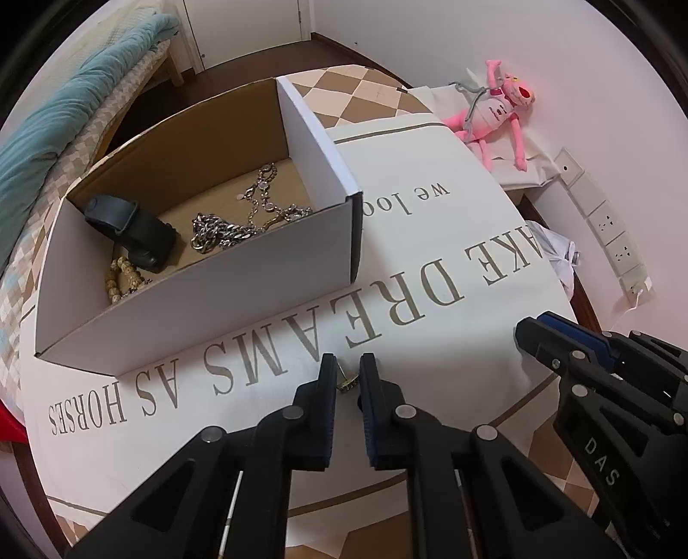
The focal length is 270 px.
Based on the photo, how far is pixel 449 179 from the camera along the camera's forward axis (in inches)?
6.96

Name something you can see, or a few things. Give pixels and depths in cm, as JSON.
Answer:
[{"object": "small trinket", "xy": [347, 383], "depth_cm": 12.7}, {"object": "box", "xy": [241, 274], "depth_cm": 9.1}]

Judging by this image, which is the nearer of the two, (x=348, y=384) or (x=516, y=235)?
(x=348, y=384)

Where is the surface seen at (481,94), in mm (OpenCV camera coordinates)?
(365, -534, 495)

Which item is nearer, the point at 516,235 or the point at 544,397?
the point at 544,397

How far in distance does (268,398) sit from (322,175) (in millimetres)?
111

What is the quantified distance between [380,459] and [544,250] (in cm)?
64.1

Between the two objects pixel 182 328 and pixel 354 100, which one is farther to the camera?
pixel 354 100

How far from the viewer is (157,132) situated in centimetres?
11.1

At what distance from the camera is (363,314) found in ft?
0.459

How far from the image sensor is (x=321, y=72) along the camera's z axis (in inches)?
9.75

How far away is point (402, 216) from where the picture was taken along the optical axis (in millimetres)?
163

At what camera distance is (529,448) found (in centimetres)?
11.0

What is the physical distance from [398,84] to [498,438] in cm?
34.1

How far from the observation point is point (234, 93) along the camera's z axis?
11.6 cm

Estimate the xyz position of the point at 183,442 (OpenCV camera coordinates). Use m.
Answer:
(-0.093, 0.086, 0.112)

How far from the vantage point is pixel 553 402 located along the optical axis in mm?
119

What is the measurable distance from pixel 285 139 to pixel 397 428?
7.42 inches
